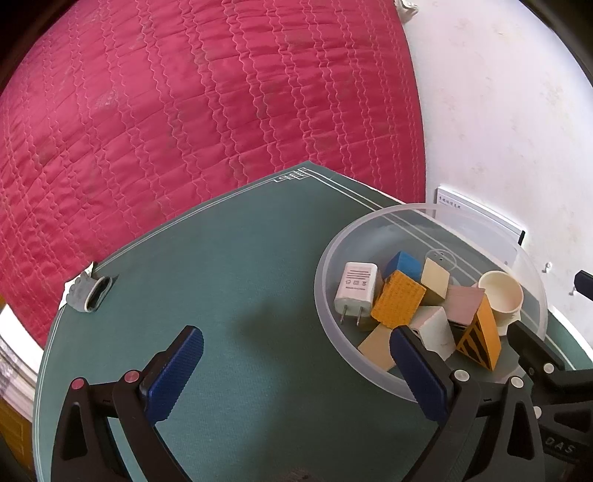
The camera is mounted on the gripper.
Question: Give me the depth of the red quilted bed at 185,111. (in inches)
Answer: 15.1

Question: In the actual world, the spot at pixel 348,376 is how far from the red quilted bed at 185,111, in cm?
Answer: 55.6

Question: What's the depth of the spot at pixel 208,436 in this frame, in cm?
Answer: 13.2

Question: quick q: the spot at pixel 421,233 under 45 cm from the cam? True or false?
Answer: True

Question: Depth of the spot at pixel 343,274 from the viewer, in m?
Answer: 0.190

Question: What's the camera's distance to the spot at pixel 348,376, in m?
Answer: 0.156

